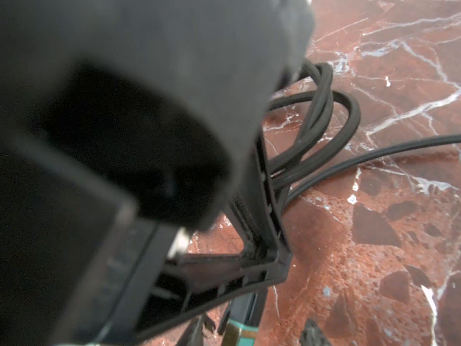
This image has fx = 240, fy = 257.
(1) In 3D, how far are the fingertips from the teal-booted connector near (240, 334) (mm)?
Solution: 6 millimeters
